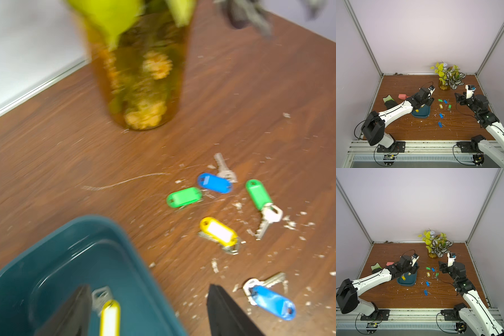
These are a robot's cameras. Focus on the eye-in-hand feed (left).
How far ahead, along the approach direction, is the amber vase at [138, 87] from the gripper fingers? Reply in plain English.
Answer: The forward distance from the fingertips along the tool axis to the amber vase at [138, 87] is 23.1cm.
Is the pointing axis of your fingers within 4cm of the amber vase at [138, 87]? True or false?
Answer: False.
